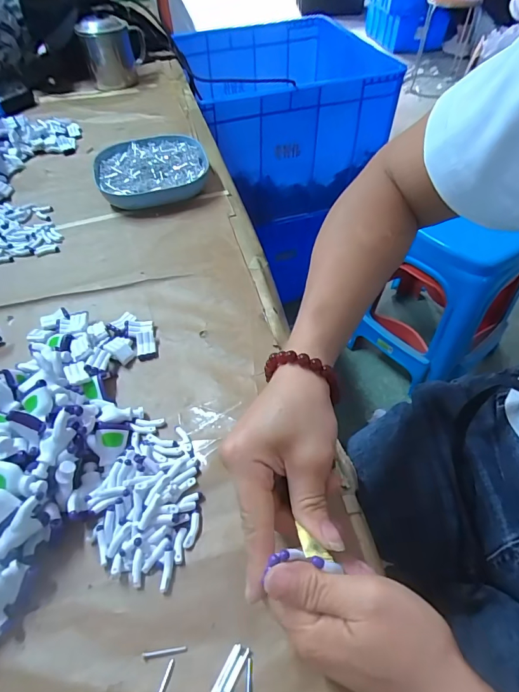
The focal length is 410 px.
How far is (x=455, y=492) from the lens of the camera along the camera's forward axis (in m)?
0.348

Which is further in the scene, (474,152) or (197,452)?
(197,452)

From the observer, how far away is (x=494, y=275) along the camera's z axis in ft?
2.934

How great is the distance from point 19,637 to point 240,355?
0.245 metres

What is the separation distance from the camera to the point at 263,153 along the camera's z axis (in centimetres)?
107.1

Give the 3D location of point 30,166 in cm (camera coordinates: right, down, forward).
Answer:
(-37.2, -29.2, 65.8)

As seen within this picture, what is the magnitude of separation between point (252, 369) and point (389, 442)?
0.142 metres

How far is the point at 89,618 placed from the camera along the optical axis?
252 millimetres

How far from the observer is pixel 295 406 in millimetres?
228

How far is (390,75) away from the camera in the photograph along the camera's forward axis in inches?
39.11

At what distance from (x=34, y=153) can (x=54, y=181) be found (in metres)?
0.116

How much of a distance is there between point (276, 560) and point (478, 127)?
0.266 meters

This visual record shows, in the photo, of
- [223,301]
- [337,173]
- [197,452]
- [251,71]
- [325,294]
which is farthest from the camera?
[251,71]

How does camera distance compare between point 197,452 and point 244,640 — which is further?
point 197,452

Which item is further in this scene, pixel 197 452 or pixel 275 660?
pixel 197 452

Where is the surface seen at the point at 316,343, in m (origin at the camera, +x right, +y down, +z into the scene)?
(0.036, -0.002, 0.257)

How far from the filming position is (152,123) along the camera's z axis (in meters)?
0.742

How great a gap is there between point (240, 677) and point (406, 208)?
0.324 metres

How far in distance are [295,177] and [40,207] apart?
75.6 cm

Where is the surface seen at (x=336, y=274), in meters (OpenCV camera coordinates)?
(0.055, -0.051, 0.289)

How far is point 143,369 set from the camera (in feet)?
1.221

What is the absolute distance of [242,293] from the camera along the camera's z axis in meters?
0.420

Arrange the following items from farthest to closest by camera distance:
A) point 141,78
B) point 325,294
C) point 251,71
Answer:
point 251,71
point 141,78
point 325,294
